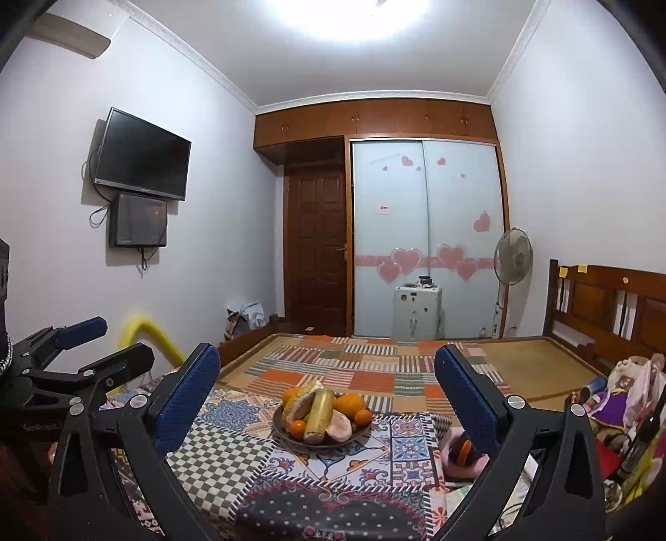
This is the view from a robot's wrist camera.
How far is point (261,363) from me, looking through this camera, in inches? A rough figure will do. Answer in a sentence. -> The distance from the camera to point (261,363) is 47 in.
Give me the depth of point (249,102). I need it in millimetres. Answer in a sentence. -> From the viewpoint of this photo, point (249,102) is 2209 mm away.
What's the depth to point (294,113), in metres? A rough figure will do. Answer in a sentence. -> From where the picture was taken, point (294,113) is about 2.34 m away.
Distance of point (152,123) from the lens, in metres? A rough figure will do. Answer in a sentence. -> The depth of point (152,123) is 1.16 m.
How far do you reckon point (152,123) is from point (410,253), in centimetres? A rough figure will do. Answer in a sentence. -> Measured in 3D, the distance from point (152,123) to point (410,253) is 230 cm.
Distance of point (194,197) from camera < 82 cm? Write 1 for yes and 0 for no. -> 0
